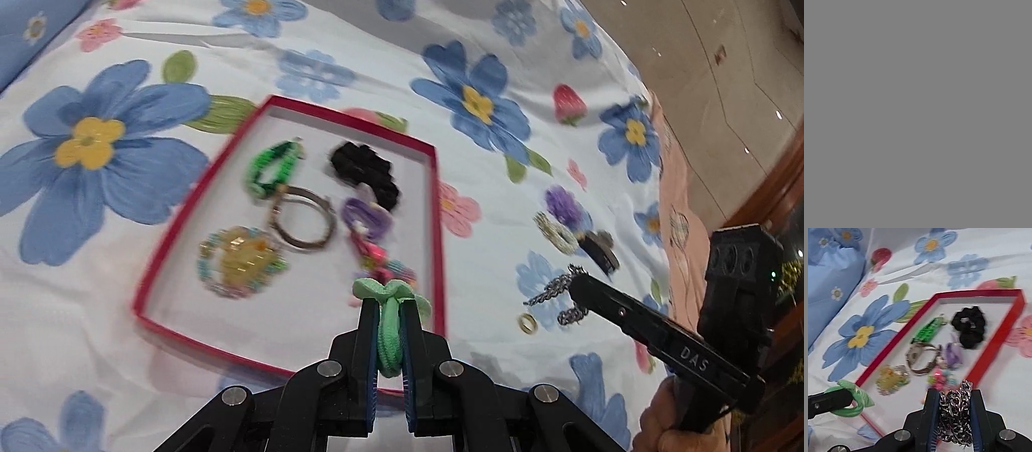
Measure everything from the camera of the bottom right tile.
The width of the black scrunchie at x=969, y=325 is 4.7 cm.
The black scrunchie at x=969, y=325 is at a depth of 32.9 cm.
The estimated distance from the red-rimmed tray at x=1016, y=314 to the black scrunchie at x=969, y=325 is 7.4 cm.
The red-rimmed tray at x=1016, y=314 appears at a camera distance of 30.7 cm.
